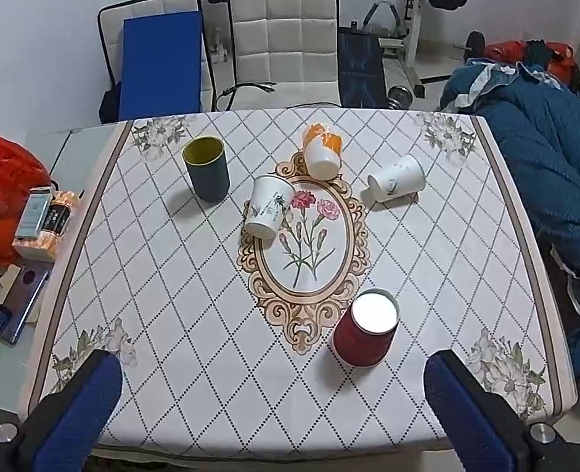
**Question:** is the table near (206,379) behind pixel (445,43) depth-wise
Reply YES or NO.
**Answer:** NO

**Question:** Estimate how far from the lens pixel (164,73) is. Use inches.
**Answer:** 46.5

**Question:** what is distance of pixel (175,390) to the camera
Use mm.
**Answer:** 488

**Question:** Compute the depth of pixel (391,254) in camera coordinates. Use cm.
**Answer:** 61.3

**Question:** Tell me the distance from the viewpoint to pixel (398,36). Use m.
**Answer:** 2.194

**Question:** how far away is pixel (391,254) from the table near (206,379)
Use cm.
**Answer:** 35.1

